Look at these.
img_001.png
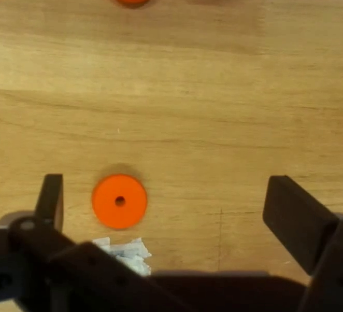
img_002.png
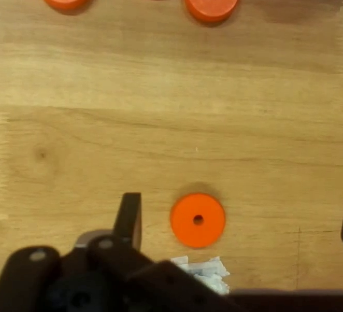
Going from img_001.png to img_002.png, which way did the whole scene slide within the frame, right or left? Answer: right
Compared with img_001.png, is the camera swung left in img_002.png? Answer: yes
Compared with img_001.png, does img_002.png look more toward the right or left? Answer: left
